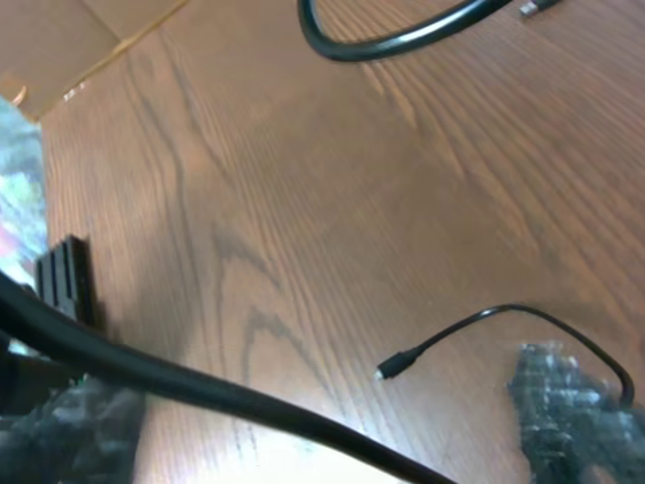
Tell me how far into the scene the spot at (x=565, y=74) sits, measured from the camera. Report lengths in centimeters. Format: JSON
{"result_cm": 36.7}
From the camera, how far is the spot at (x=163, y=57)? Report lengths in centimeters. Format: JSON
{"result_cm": 66.0}
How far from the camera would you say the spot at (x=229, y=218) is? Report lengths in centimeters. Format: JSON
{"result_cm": 45.1}
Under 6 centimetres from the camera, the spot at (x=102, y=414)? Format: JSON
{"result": false}
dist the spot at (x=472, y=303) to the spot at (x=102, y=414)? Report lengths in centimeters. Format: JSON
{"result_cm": 27.9}
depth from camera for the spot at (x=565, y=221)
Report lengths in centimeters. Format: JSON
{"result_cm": 31.5}
